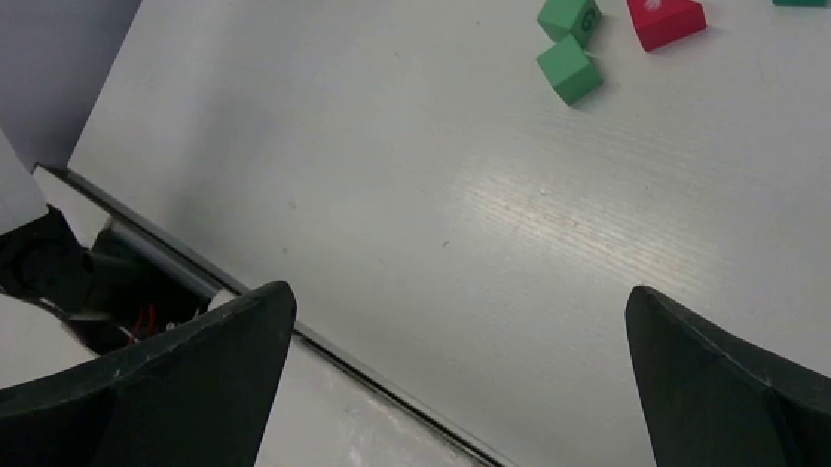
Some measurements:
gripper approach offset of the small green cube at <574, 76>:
24.0 cm.
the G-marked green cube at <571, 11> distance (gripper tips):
29.9 cm.
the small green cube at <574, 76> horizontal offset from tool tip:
6.6 cm right.
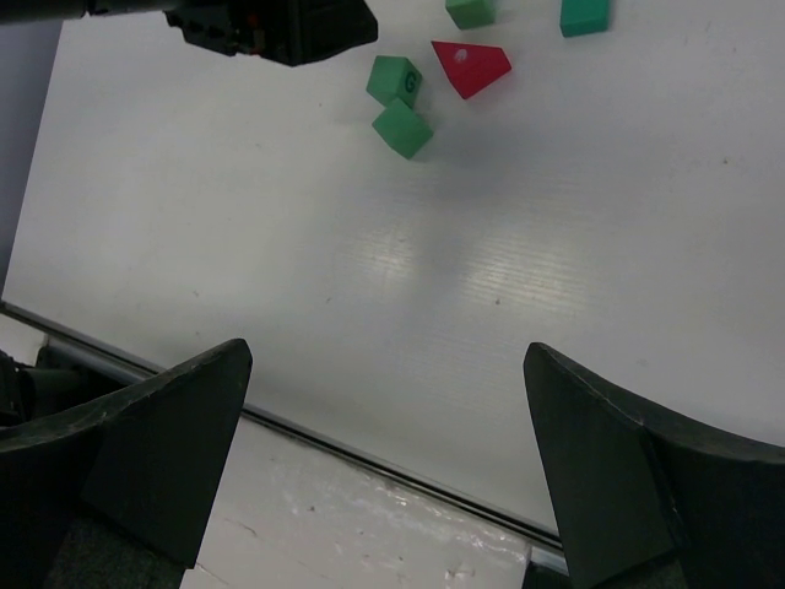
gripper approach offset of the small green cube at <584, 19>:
26.4 cm.
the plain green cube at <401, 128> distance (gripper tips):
25.3 cm.
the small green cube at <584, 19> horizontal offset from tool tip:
12.5 cm right.
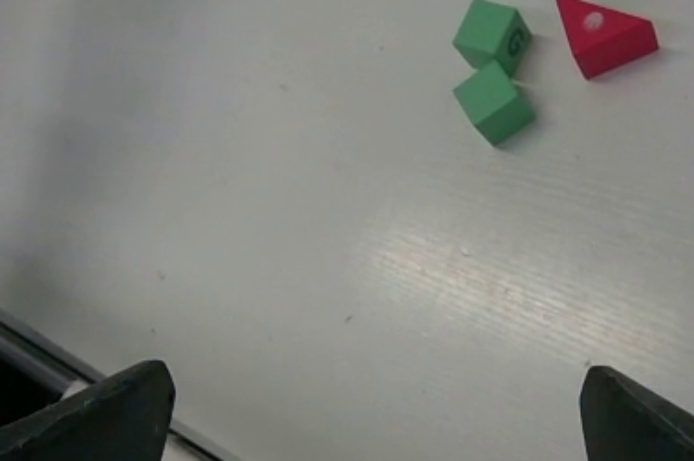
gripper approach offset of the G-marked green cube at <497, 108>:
24.3 cm.
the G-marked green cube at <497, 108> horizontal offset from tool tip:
5.6 cm right.
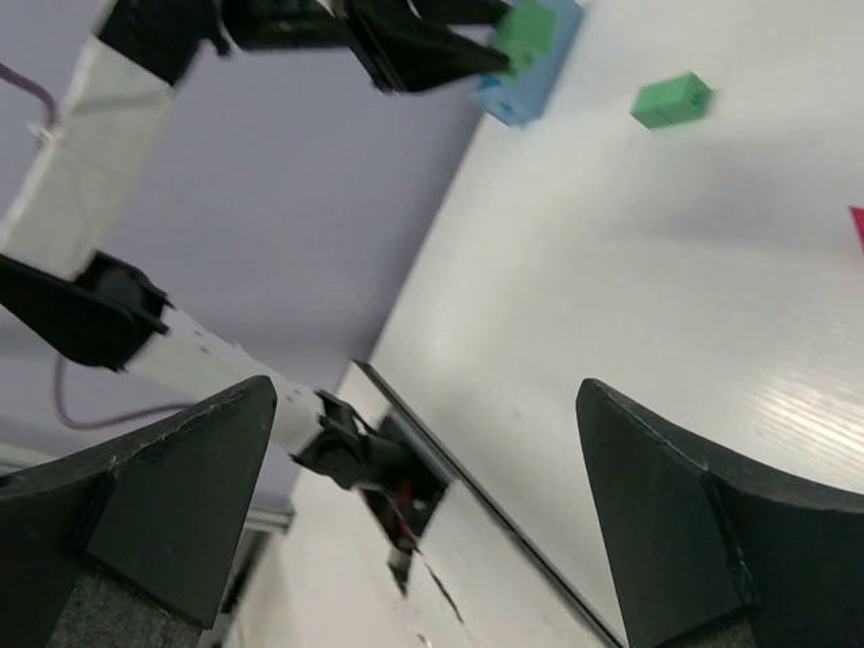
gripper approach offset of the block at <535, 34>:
30.1 cm.
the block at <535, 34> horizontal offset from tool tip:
6.6 cm right.
